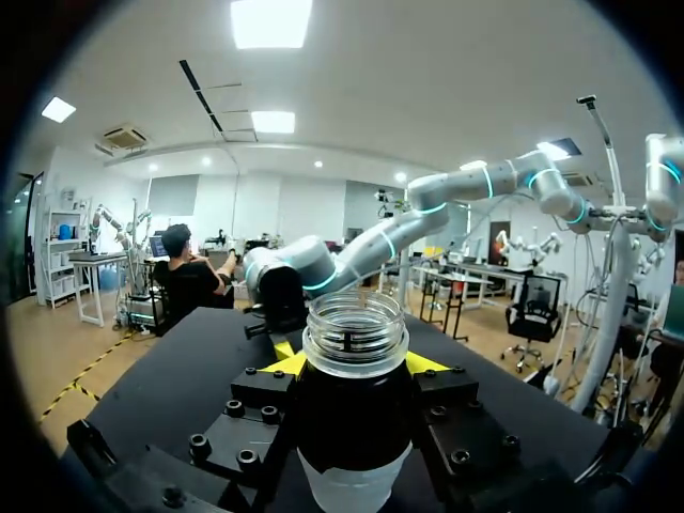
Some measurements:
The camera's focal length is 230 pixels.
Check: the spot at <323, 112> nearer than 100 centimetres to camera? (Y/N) N.
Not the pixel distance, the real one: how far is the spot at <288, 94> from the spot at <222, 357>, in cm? Roughly 258.5 centimetres.
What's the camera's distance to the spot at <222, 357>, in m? Around 0.368 metres.
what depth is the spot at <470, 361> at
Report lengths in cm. Roughly 39.9 centimetres from the viewpoint.
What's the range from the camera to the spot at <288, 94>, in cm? 190.1 centimetres from the camera.
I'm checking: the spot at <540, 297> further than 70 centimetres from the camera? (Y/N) Y.
